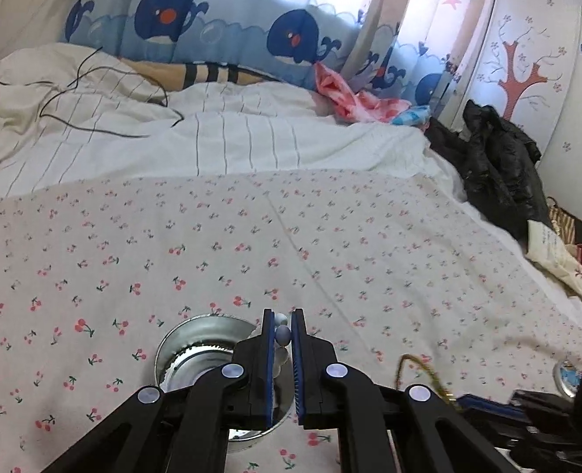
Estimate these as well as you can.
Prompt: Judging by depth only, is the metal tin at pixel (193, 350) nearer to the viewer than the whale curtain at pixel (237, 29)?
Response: yes

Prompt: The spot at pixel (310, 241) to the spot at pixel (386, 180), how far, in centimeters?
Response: 34.4 centimeters

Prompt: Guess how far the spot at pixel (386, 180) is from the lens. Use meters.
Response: 0.607 meters

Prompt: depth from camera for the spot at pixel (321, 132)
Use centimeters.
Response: 64.4 centimeters

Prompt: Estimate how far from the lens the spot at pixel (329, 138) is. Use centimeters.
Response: 64.6 centimeters

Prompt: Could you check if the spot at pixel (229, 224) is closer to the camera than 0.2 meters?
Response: no

